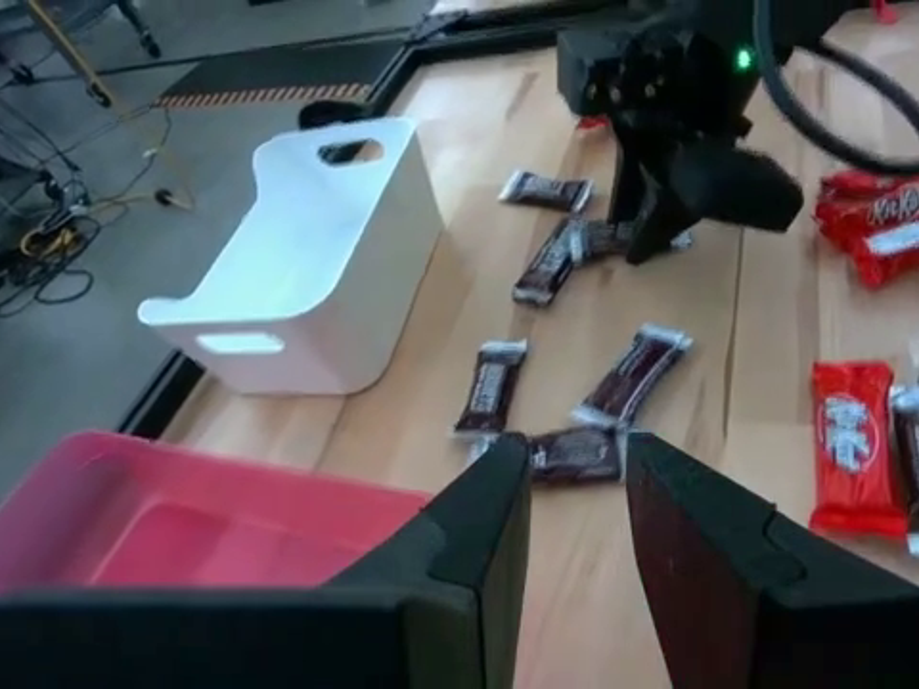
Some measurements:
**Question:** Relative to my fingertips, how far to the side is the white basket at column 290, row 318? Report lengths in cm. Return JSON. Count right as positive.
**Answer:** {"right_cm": -13.4}

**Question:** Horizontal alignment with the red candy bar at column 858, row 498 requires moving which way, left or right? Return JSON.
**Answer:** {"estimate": "right"}

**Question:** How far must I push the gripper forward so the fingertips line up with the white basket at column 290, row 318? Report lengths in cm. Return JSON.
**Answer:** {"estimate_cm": 21.8}

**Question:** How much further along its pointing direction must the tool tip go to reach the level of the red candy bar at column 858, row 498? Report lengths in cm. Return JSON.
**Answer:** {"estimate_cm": 12.9}

